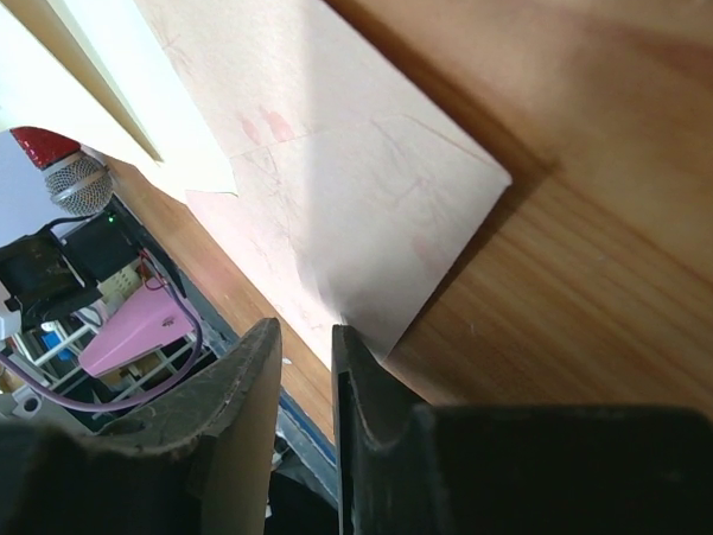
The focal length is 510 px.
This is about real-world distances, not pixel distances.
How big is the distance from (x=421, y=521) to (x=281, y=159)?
79mm

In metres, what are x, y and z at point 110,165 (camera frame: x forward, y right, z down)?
(0.383, -0.191, -0.079)

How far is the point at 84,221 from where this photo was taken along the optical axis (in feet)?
1.746

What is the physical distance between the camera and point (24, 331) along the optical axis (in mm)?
483

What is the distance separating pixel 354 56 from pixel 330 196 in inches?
1.37

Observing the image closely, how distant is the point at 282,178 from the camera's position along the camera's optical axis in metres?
0.108

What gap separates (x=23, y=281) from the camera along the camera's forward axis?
1.553 feet

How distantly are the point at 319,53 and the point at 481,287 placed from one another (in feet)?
0.133

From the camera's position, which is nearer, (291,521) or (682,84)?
(682,84)

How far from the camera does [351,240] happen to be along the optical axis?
10.0 centimetres

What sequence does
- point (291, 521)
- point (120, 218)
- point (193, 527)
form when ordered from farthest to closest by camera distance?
point (291, 521)
point (120, 218)
point (193, 527)

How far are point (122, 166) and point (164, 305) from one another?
625 millimetres

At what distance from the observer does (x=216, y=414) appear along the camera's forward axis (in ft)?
0.264

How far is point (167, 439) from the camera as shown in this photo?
0.066 m

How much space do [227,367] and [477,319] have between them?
2.07 inches

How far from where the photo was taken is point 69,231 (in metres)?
0.532

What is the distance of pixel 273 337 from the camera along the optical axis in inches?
5.45

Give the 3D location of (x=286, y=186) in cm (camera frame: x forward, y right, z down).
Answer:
(11.0, -1.5, -1.7)

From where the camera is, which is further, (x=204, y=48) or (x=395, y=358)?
(x=395, y=358)

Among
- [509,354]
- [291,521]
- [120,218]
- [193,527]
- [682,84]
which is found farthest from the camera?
[291,521]

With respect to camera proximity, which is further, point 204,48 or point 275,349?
point 275,349

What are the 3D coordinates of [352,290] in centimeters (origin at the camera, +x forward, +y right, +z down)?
(11.9, -0.1, 0.5)
